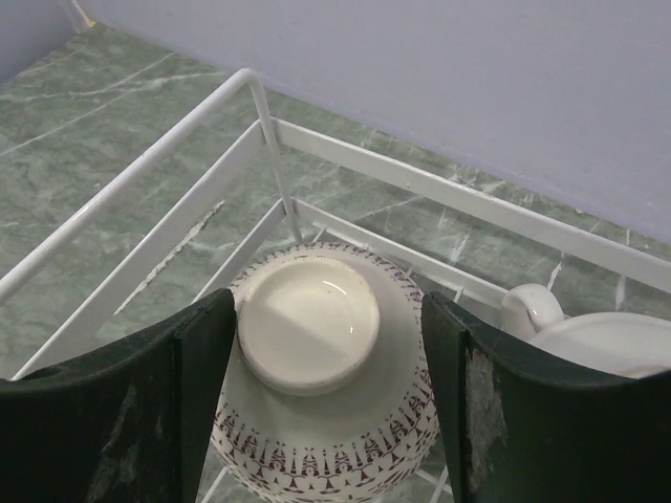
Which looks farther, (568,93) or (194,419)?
(568,93)

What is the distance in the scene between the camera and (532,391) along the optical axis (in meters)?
0.07

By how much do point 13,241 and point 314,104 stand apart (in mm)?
250

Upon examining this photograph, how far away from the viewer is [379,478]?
0.477ft

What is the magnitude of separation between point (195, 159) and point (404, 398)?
25.8cm

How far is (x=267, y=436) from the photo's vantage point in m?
0.14

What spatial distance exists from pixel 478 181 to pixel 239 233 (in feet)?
0.57

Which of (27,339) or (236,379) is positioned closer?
(236,379)

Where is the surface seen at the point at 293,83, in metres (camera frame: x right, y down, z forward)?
(-0.043, -0.142, 0.352)

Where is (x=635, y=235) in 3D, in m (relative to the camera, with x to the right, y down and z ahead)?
(0.193, -0.009, 0.269)

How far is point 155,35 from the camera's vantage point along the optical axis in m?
0.41

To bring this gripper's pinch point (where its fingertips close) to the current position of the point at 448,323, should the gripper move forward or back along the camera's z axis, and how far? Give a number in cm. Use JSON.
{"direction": "back", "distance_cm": 3.6}

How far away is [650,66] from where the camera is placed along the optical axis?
197 mm

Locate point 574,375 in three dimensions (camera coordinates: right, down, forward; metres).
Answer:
(0.040, 0.022, 0.072)

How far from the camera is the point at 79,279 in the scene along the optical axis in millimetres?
273

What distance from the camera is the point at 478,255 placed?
268 millimetres

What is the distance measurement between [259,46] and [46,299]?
249 mm

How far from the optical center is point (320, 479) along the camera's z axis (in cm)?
13.9

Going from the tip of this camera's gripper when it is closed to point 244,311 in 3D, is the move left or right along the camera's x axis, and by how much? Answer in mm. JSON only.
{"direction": "left", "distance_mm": 31}

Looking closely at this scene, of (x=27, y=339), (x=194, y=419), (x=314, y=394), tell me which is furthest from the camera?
(x=27, y=339)

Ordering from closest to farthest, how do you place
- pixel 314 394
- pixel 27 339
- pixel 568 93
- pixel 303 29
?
pixel 314 394 → pixel 568 93 → pixel 27 339 → pixel 303 29

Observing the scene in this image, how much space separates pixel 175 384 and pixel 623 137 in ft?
0.85

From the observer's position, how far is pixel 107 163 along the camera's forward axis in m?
0.33

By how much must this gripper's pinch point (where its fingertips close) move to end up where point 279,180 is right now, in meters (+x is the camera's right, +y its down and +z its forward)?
(-0.030, -0.052, 0.062)

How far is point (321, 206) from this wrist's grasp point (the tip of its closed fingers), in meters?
0.15

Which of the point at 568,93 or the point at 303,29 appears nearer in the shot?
the point at 568,93

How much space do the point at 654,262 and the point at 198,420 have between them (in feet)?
0.51
